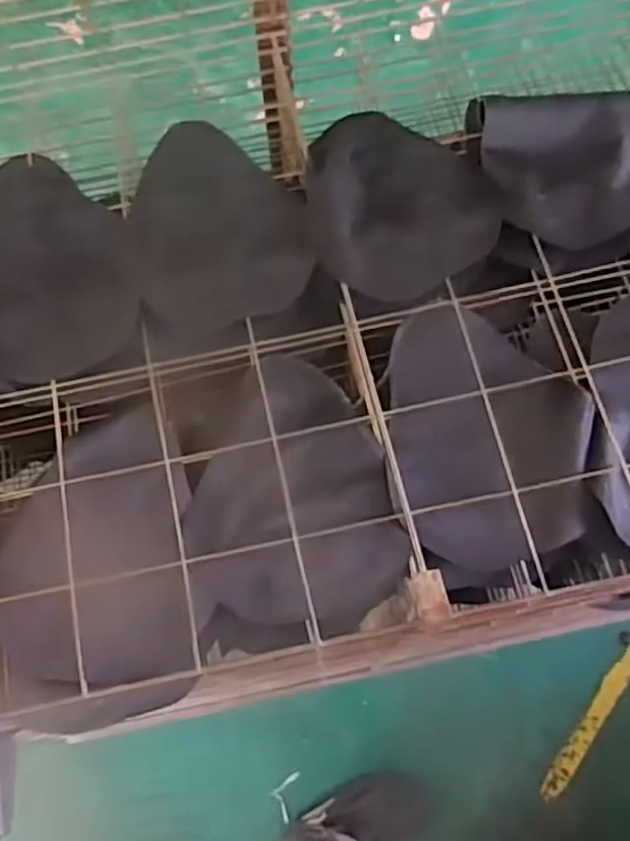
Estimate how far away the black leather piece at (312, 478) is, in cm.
63.1
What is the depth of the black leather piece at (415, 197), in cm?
71.9
